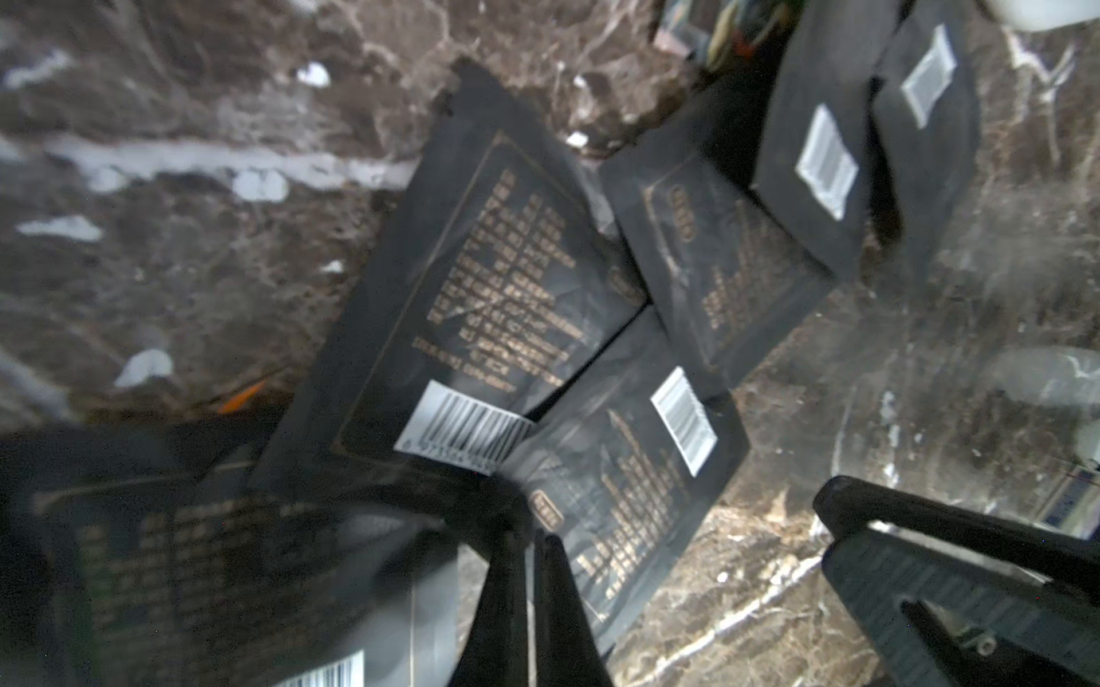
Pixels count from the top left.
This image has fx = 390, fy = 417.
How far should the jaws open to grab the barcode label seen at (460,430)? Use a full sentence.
To fit around the barcode label seen at (460,430), the fingers should spread 0.6 inches.
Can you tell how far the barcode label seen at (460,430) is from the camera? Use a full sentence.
The distance from the camera to the barcode label seen at (460,430) is 3.5 inches.
